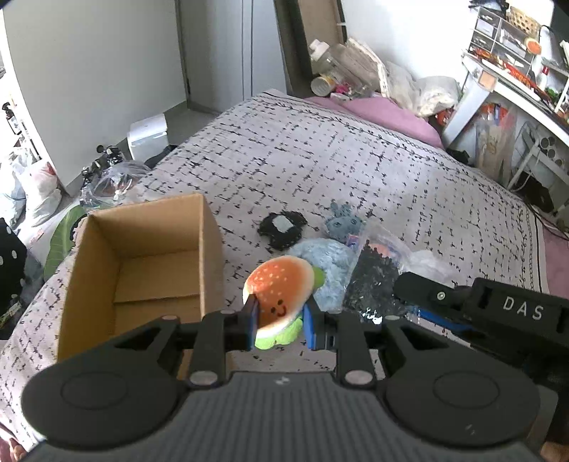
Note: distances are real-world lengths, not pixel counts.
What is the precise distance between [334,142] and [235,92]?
1028 mm

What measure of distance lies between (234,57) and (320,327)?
137.4cm

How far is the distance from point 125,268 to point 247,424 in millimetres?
338

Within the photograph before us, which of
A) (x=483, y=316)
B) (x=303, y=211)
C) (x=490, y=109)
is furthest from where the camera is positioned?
(x=490, y=109)

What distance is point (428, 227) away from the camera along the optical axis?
36.1 centimetres

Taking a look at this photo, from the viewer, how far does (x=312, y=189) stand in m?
0.409

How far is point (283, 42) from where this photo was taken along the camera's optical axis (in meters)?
0.566

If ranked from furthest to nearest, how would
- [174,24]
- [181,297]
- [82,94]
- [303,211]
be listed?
1. [174,24]
2. [82,94]
3. [303,211]
4. [181,297]

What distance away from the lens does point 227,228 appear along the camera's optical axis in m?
0.361

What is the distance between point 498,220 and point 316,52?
0.620 m

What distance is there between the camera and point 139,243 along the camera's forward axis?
30.5 centimetres

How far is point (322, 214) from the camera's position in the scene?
37.9 centimetres

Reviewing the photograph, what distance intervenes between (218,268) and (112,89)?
1258 mm

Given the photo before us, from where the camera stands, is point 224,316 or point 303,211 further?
point 303,211

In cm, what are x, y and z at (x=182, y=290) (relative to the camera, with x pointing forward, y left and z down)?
(29.7, 11.9, 6.3)

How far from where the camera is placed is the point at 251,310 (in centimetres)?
11.1

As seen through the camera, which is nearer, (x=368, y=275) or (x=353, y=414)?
(x=353, y=414)

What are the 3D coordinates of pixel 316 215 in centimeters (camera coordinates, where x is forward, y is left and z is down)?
(37.8, -5.0, -3.2)

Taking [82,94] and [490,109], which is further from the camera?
[82,94]

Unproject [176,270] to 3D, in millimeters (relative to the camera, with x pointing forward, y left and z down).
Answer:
(313, 132, 41)

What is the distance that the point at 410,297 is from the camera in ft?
0.483

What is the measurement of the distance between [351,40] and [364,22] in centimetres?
34.1

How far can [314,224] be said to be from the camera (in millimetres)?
369
